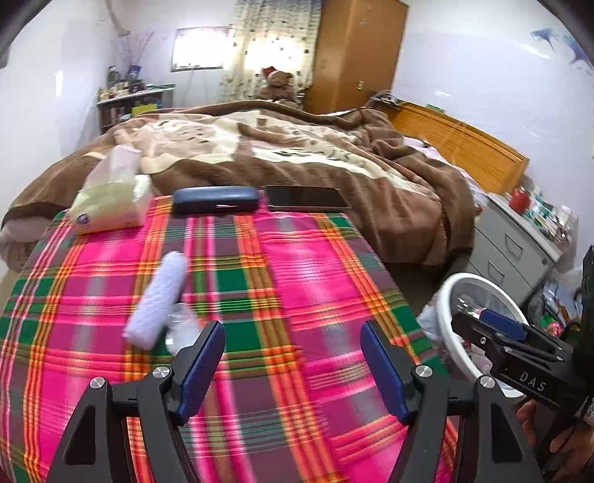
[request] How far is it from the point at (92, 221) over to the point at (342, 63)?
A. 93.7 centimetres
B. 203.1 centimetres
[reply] B. 203.1 centimetres
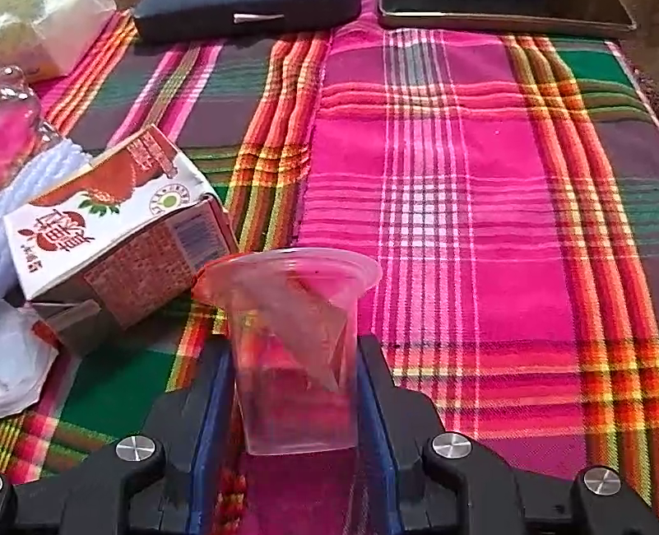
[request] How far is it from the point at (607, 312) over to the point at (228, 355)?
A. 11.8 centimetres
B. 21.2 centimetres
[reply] A. 11.8 centimetres
